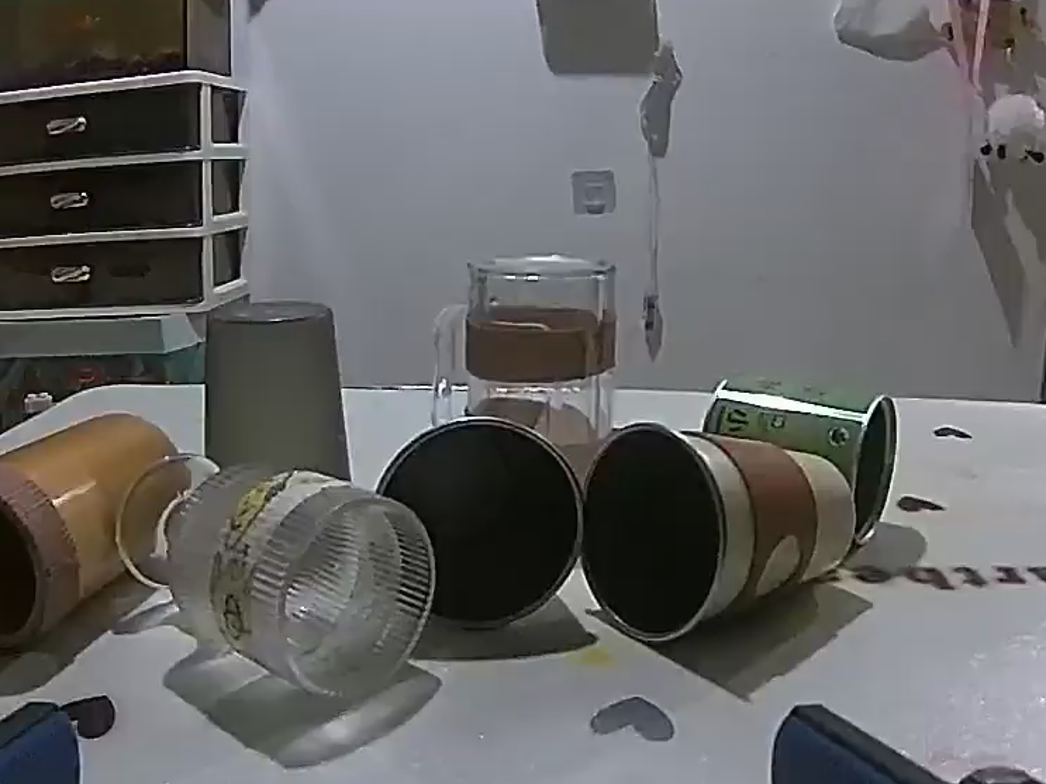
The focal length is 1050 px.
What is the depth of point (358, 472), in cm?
62.0
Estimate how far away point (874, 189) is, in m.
1.266
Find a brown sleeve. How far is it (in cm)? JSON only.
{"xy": [773, 503], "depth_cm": 38.7}
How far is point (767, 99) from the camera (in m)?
1.257
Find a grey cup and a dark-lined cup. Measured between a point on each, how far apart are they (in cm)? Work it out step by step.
Grey cup: pixel (276, 393), depth: about 47.4 cm
Dark-lined cup: pixel (480, 520), depth: about 42.0 cm
Offset in the image plane: about 10.5 cm
Depth offset = 47.4 - 42.0 = 5.4 cm
Distance = sqrt(offset in the image plane^2 + depth offset^2) = sqrt(10.5^2 + 5.4^2) = 11.8 cm
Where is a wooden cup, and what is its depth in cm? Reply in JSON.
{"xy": [40, 520], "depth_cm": 37.9}
